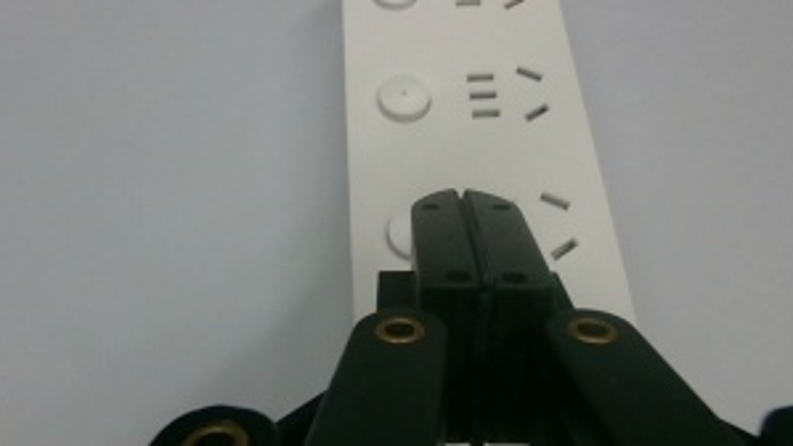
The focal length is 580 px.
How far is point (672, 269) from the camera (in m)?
0.178
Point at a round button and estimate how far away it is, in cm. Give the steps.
Location: (404, 96)
Edges: (382, 110), (424, 89)
Span in pixels = √((424 - 382)² + (110 - 89)²) = 47 px
Actual span ≈ 1.4 cm
Distance = focal length × actual span / span in pixels = 580 × 1.4 / 47 = 17.3 cm
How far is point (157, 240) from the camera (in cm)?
17.7
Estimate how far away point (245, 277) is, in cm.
17.2
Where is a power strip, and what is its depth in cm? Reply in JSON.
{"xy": [462, 99], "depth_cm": 16.6}
